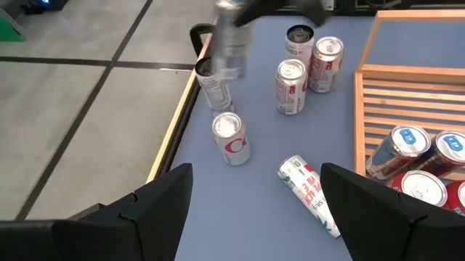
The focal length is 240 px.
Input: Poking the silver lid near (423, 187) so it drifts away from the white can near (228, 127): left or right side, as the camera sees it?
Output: left
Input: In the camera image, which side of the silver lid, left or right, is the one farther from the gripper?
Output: right
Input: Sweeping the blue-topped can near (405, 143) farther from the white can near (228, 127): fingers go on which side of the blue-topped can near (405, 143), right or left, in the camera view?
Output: left
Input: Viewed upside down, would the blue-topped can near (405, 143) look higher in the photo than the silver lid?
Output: no
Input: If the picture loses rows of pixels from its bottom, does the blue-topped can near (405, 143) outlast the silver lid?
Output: yes
